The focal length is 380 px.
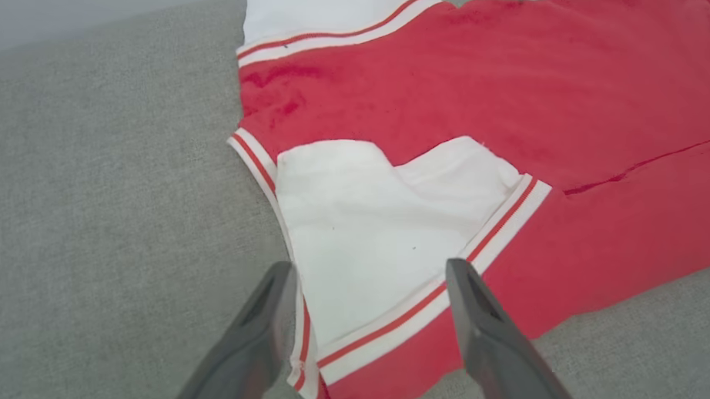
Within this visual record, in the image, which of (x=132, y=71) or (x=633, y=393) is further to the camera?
(x=132, y=71)

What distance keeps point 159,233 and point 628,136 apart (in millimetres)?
316

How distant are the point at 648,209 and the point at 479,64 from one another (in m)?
0.148

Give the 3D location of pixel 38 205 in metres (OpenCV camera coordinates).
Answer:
(-0.197, 0.004, 0.242)

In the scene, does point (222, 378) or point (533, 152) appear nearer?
point (222, 378)

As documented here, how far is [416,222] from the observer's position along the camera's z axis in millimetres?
213

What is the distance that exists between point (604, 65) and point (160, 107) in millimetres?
328

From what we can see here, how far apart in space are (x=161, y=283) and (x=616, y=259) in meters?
0.263

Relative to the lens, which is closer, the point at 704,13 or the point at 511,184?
the point at 511,184

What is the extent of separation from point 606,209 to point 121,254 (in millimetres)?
289

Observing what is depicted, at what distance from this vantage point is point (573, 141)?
0.816 ft

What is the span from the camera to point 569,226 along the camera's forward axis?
0.211 m

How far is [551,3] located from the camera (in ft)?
0.972

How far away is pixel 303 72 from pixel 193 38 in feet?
0.345

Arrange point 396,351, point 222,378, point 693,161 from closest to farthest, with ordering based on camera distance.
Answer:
point 222,378, point 396,351, point 693,161

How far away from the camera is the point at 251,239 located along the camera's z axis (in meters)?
0.229

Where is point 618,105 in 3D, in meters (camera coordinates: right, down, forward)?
(0.193, -0.069, 0.263)

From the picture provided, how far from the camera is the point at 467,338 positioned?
81mm

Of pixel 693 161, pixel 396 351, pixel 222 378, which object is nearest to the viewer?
pixel 222 378

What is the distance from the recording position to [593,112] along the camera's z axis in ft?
0.849

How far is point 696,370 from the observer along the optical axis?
0.205 m

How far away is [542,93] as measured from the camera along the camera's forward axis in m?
0.263

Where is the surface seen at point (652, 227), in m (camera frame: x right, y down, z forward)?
(0.184, 0.017, 0.219)
